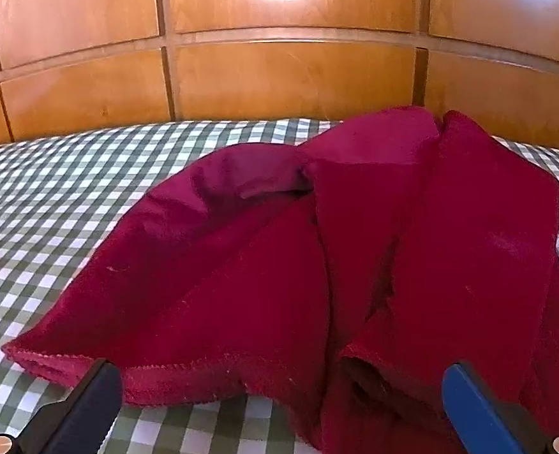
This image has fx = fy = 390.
quick q: point (x=207, y=88) under 50 in from the cam? (yes/no) yes
Tell me the distance between the camera and point (x=30, y=133). 26.4 in
what is distance of point (x=547, y=335) to the camera 9.0 in
how far away is point (x=258, y=48) from the camera in this shot 22.3 in
Depth comparison between point (x=321, y=278) and point (x=159, y=4): which is farther? point (x=159, y=4)
In this picture, how far from the camera is point (x=333, y=255)? 10.7 in
